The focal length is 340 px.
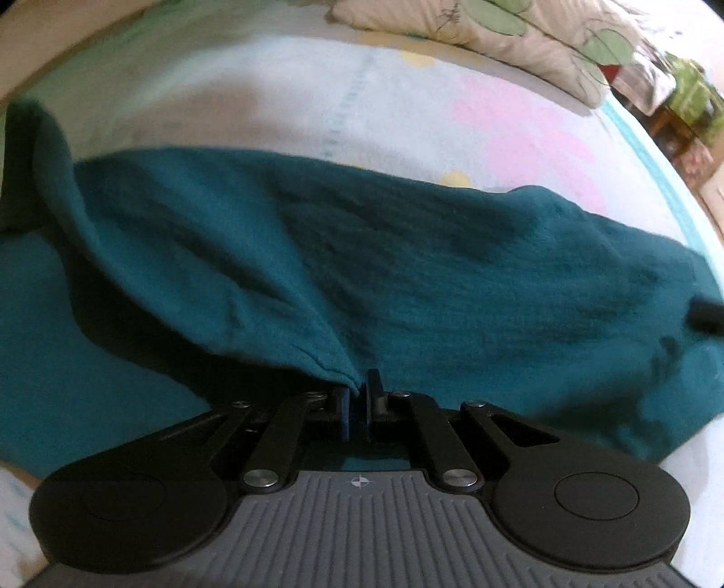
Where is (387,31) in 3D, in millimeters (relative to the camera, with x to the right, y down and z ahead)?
(51, -489, 453)

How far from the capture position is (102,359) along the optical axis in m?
0.131

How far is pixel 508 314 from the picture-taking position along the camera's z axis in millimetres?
167

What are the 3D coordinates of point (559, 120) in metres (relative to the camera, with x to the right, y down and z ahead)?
(0.295, -0.275, 0.378)

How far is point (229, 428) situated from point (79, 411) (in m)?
0.113

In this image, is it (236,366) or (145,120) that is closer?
(236,366)

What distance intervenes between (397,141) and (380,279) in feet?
0.532

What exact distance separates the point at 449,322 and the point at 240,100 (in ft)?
0.923

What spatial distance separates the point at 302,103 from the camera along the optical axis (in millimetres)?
275

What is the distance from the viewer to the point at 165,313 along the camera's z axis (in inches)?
5.22

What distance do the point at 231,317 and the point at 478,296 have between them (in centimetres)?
12.0

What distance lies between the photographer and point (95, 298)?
14.2 centimetres

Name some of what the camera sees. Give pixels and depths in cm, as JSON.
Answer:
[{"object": "bed", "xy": [271, 90], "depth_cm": 28.4}]

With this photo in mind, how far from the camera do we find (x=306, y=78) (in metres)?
0.307

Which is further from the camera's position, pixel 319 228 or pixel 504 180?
pixel 504 180

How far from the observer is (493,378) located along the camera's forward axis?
0.152 meters

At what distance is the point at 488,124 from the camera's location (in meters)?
0.313

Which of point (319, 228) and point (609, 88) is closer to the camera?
point (319, 228)
